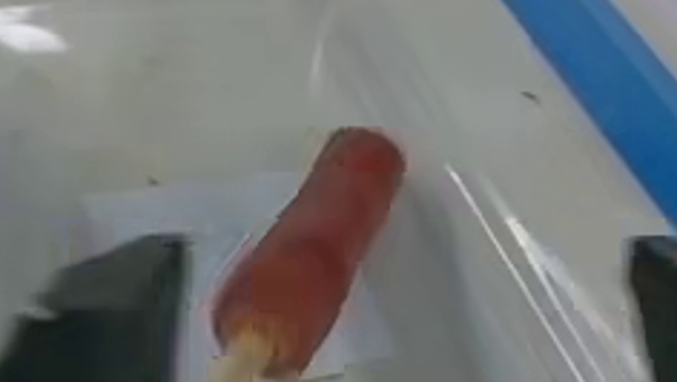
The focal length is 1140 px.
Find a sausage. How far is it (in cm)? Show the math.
Position in the image: (311, 236)
Endpoints: (273, 224), (354, 278)
Apparent span = sqrt((354 - 273)**2 + (278 - 224)**2) = 97 px
True span ~ 1.8 cm
Depth = focal length * true span / apparent span = 1140 * 1.8 / 97 = 21.2 cm
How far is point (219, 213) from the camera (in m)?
0.23
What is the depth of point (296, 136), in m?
0.25
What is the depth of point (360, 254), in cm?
21.6
